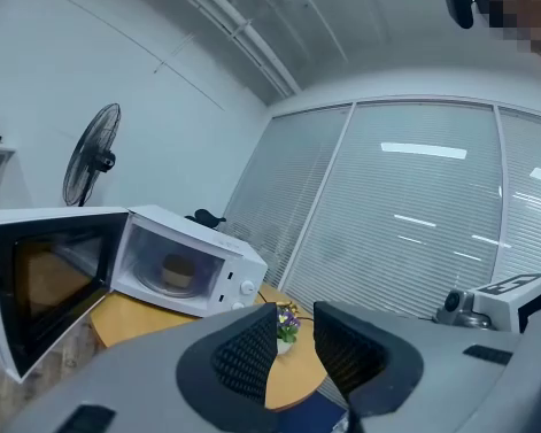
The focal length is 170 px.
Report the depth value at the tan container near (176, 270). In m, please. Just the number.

0.543

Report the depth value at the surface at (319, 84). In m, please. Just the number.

1.716

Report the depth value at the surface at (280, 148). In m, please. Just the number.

1.700

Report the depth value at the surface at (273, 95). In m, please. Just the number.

2.191

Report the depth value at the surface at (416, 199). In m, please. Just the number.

0.738

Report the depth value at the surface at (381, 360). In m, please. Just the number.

0.043

